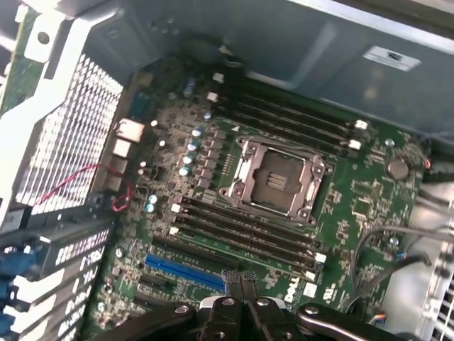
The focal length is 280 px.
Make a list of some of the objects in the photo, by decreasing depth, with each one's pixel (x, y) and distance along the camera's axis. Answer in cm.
- black cable: [444, 203]; 30.2 cm
- black RAM slot: [243, 85]; 28.8 cm
- green motherboard: [233, 171]; 28.8 cm
- black RAM slot: [316, 120]; 28.6 cm
- black RAM slot: [291, 123]; 28.5 cm
- black RAM slot: [281, 131]; 28.4 cm
- black RAM slot: [296, 266]; 28.2 cm
- black RAM slot: [224, 222]; 28.2 cm
- red wire: [126, 197]; 27.9 cm
- black RAM slot: [145, 279]; 27.8 cm
- black RAM slot: [140, 298]; 27.8 cm
- blue PCIe slot: [216, 282]; 27.8 cm
- black RAM slot: [309, 263]; 27.7 cm
- black RAM slot: [164, 242]; 27.6 cm
- black cable: [372, 284]; 25.5 cm

